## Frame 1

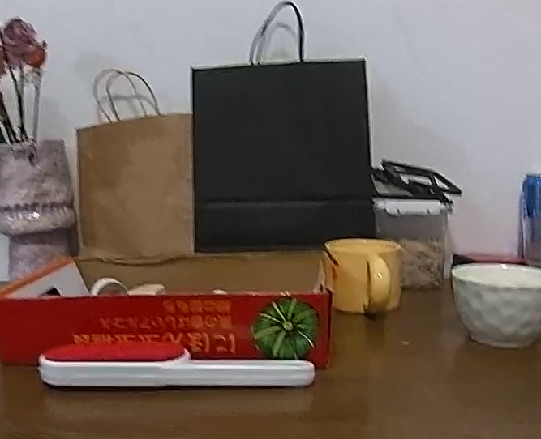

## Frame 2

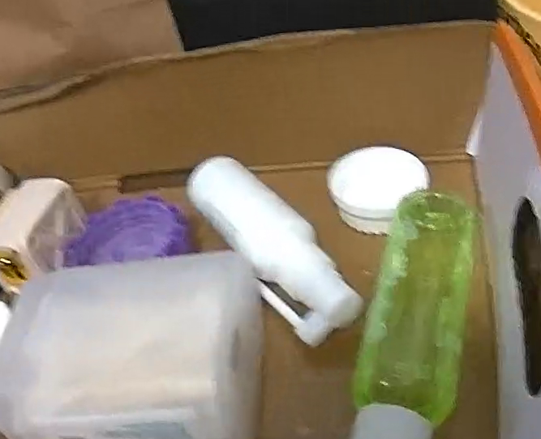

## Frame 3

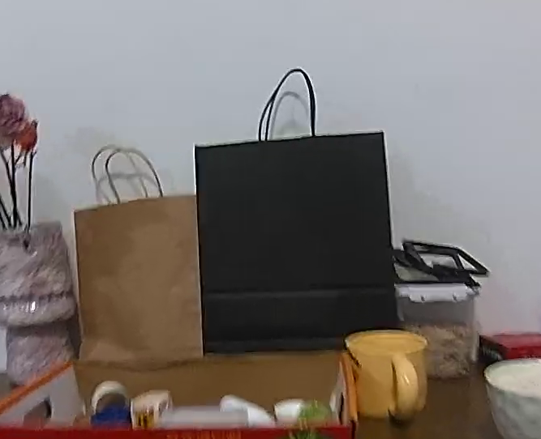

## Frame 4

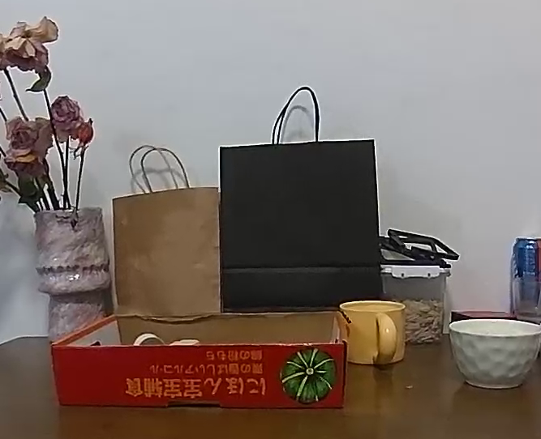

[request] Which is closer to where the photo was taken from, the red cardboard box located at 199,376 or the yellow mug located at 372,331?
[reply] The red cardboard box
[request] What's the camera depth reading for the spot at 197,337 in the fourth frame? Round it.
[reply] 86 cm
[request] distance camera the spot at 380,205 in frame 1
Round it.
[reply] 85 cm
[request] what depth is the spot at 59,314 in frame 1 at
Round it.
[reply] 54 cm
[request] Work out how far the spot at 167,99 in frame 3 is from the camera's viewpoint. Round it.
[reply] 92 cm
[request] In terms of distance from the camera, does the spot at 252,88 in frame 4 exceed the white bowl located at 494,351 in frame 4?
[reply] Yes
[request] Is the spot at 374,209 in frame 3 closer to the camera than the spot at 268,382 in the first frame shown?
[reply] No
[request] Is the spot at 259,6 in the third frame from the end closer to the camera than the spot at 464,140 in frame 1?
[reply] Yes
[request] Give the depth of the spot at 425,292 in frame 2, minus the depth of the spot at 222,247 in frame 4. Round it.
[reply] -80 cm
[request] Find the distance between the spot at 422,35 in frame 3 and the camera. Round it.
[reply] 87 cm
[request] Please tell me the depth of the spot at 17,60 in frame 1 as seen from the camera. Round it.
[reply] 82 cm
